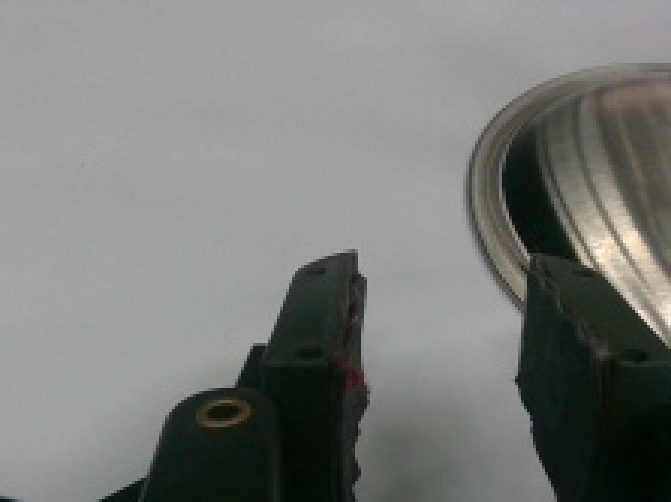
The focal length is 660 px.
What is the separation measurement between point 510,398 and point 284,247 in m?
0.067

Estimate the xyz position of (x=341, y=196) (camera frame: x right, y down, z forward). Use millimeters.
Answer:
(2, -15, 180)

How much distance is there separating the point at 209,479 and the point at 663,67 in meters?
0.213

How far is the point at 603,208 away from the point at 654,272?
24 mm

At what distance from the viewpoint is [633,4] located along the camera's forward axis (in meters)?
0.258

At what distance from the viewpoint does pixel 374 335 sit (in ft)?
0.481

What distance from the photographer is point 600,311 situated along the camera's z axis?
0.080 metres

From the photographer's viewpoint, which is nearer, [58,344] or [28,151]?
[58,344]

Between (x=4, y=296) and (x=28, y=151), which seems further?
(x=28, y=151)

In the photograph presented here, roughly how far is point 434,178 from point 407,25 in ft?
0.289

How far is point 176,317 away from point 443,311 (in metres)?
0.062

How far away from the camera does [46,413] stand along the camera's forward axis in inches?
5.32

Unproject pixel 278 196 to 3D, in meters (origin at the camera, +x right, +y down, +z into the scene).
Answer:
(-0.015, -0.014, 0.180)

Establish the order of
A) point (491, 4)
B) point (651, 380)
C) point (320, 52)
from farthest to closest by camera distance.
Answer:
point (491, 4), point (320, 52), point (651, 380)

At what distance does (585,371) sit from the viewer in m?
0.074

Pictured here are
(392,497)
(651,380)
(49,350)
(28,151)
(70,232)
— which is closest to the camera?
(651,380)

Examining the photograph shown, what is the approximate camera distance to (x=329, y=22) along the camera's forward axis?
0.811 ft

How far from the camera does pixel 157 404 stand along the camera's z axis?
0.445ft

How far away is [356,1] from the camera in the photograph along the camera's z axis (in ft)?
0.852

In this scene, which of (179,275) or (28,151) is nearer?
(179,275)

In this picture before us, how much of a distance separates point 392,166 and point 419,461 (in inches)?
3.59

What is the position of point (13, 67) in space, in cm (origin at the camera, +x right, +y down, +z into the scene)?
(-10.6, -6.1, 22.8)

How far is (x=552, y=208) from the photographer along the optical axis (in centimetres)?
17.0
